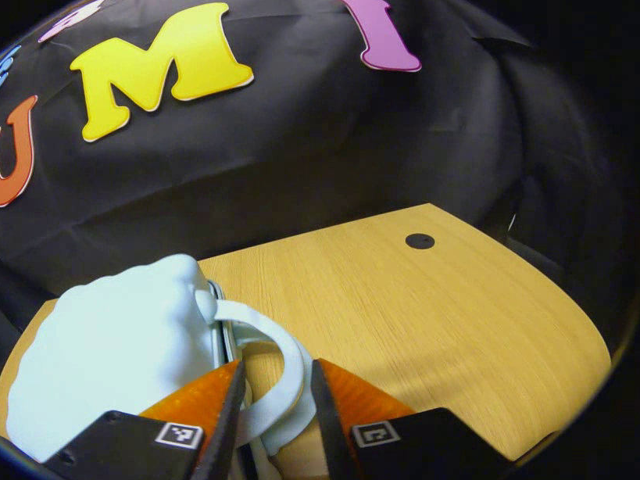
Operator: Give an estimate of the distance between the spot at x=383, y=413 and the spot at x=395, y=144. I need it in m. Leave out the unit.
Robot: 0.490
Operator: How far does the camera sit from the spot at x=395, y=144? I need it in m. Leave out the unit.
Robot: 0.448
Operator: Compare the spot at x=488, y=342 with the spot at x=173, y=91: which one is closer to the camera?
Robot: spot at x=488, y=342
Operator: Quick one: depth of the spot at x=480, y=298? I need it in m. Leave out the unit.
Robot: 0.284
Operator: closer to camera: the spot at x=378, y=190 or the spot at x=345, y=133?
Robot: spot at x=345, y=133
